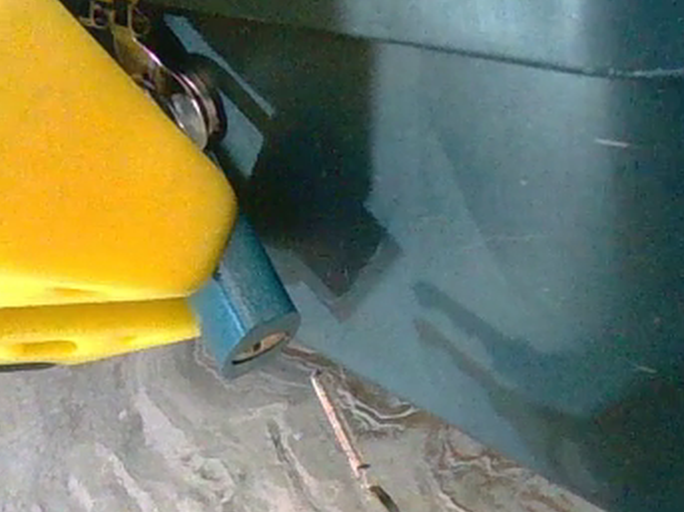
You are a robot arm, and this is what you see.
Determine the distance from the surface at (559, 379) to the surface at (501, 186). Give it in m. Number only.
0.027
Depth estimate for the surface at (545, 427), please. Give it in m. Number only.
0.097
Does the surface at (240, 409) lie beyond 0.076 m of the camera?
yes
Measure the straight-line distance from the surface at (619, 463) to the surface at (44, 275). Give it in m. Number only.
0.069
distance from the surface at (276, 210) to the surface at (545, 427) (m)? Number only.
0.049
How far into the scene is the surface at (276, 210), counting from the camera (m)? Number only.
0.115
